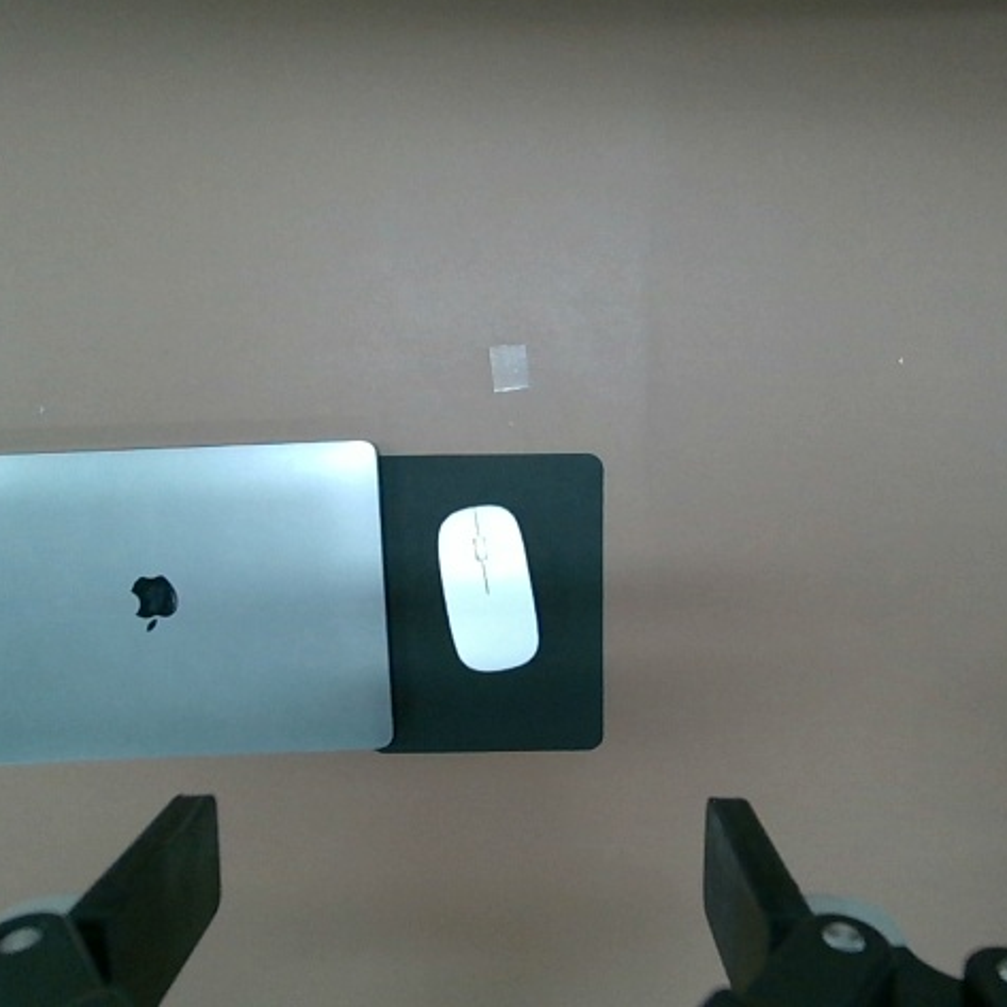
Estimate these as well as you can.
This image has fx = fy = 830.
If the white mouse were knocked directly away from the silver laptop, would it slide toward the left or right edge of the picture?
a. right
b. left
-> a
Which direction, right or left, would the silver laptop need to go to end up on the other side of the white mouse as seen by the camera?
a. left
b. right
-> b
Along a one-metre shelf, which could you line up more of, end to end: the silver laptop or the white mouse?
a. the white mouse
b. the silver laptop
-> a
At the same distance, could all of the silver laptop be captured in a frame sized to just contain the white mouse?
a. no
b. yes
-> a
